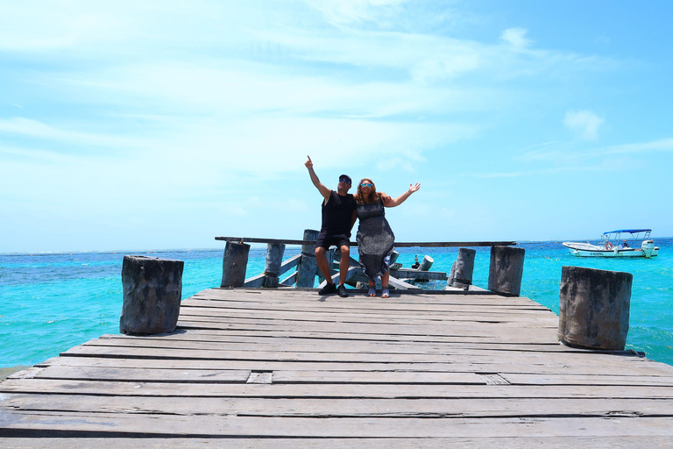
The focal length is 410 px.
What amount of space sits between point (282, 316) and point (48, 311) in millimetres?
15576

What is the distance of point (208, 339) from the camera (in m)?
3.77

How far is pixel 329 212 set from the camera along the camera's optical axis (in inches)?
255

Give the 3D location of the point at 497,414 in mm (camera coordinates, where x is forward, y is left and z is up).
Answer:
(2322, -919, -1084)

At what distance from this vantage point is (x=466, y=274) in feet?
25.3

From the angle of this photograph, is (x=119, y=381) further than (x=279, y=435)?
Yes

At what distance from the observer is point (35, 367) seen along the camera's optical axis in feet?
9.56

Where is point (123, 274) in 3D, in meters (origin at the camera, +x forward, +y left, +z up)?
(3.81, 2.00, -0.46)

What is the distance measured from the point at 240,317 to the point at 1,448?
9.39 feet

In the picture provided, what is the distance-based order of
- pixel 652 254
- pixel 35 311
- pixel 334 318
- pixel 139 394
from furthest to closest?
pixel 652 254
pixel 35 311
pixel 334 318
pixel 139 394

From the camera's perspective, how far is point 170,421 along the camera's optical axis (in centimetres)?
216

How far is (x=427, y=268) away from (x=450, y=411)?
12527mm

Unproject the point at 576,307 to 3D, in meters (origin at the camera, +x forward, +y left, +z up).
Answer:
(3.76, -2.22, -0.77)

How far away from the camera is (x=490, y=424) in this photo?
7.23ft

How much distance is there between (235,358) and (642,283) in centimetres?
2867

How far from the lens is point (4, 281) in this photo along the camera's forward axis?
2909cm

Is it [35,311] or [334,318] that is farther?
[35,311]

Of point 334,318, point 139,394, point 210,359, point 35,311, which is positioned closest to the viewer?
point 139,394

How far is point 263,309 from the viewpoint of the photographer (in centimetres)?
521

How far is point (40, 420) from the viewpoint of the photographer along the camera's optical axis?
2135 millimetres

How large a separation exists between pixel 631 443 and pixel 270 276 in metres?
6.45

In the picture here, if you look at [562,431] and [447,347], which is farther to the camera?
[447,347]

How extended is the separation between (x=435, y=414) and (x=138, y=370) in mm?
2062
